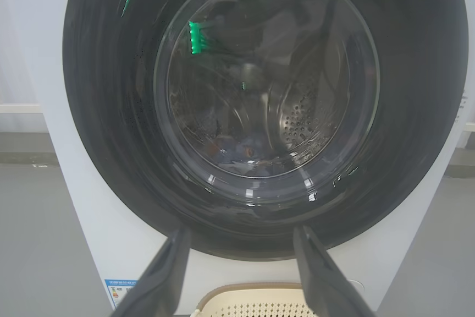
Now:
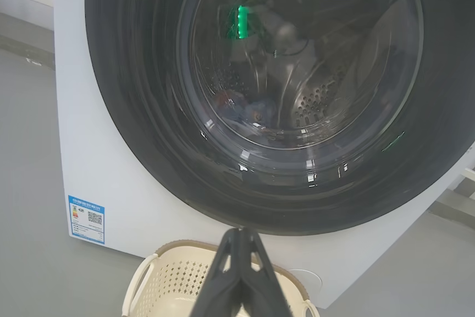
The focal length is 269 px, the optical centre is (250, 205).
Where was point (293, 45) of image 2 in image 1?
[261, 76]
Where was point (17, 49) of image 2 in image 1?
[21, 159]
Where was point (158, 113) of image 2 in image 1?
[159, 180]
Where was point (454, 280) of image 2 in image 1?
out of view
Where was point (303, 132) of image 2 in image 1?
[293, 155]
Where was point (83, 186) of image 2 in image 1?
[113, 266]
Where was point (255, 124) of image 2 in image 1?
[250, 161]
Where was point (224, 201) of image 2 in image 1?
[244, 239]
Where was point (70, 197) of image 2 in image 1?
[106, 280]
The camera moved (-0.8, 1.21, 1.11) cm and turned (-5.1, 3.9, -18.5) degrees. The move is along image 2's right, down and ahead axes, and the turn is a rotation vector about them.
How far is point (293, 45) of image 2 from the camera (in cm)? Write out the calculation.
In image 1: (261, 76)
Lens distortion: small
Without the rotation = (261, 76) rotated by (5.1, -3.9, 18.5) degrees = (289, 54)
Shift in y = 54 - 45 = 9 px, too small to triangulate
Estimated depth ~ 32.6 cm
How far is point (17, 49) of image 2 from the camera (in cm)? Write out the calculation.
In image 1: (21, 159)
Lens distortion: too large to triangulate
Estimated depth ~ 105.5 cm
